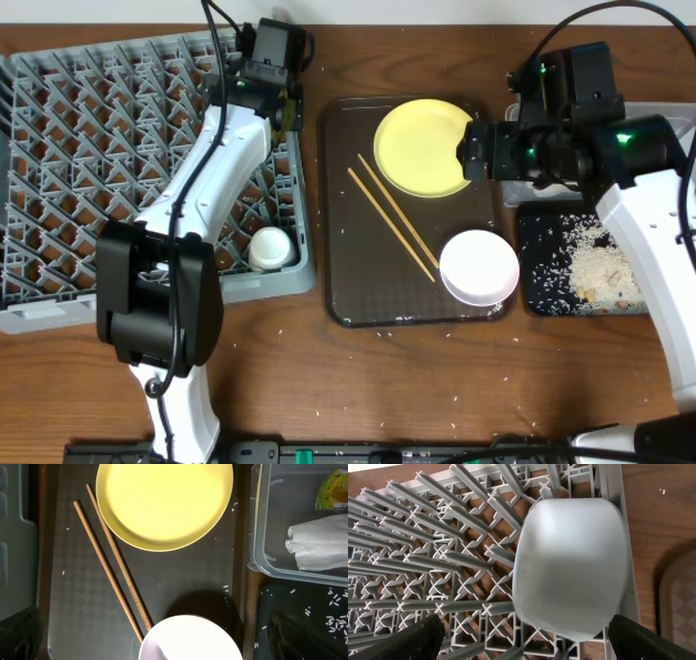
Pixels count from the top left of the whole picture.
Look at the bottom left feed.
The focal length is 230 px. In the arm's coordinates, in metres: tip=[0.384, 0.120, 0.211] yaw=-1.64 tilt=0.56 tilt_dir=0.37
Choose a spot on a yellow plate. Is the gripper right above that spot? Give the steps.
Yellow plate: pixel (165, 481)
Going straight down, the gripper lands at: (194, 581)
Gap right in the image ≈ -0.040 m
Gap up in the image ≈ 0.137 m
Image right, in the arm's axes = (cos(yaw), sin(yaw)) = (cos(-1.64), sin(-1.64)) = (-0.069, -0.998)
Image up, in the arm's axes = (-sin(yaw), cos(yaw)) = (0.998, -0.069)
Move = gap right × image right + gap up × image up = -0.040 × (-0.069, -0.998) + 0.137 × (0.998, -0.069) = (0.139, 0.030) m
Goal = tip + move = (0.384, 0.120) + (0.139, 0.030) = (0.523, 0.150) m
Distance to move = √(0.139² + 0.030²) = 0.142 m
Lined up (within 0.02 m)? 0.142 ≥ 0.02, so no
